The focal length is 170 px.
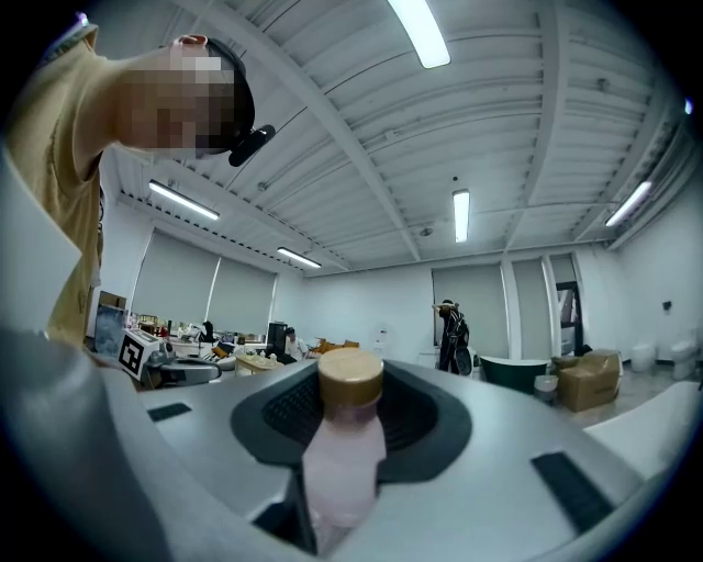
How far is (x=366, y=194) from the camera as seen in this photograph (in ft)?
6.326

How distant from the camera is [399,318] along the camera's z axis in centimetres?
336.3

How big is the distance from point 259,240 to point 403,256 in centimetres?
311.9

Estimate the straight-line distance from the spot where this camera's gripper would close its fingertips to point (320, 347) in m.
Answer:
4.189

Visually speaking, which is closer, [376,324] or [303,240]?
[303,240]

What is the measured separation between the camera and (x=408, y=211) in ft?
7.055

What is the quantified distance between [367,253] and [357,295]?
3.653ft

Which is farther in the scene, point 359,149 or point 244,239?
point 244,239

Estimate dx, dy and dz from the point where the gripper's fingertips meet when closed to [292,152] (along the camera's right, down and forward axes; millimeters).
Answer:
(-594, -1271, 1225)

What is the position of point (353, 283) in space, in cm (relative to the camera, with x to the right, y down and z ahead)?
(-2.1, 19.9, 417.4)

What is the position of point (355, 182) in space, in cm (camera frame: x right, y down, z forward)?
(1.6, -107.6, 174.5)

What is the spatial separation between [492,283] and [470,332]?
105.0cm

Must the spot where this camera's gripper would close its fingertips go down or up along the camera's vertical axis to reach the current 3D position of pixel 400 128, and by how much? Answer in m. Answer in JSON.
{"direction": "up", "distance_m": 1.292}

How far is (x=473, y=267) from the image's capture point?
2.947m

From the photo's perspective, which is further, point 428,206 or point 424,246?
point 424,246

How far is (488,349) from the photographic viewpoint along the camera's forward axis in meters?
2.381

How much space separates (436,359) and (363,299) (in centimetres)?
208.0

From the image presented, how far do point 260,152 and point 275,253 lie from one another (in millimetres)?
2760

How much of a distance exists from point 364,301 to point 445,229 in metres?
2.342

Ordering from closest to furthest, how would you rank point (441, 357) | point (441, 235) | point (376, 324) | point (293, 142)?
point (293, 142) → point (441, 357) → point (441, 235) → point (376, 324)

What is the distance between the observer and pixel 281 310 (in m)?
4.326

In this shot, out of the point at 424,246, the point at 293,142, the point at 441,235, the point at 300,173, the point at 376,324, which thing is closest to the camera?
the point at 293,142

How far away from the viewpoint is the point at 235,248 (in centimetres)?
326.0

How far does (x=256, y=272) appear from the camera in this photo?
12.949 feet

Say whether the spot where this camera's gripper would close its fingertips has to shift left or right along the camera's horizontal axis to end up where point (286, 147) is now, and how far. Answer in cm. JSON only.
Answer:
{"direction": "left", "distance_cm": 64.4}

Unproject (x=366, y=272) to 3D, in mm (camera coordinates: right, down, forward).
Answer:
(309, -81, 4086)

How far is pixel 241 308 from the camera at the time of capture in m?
3.520
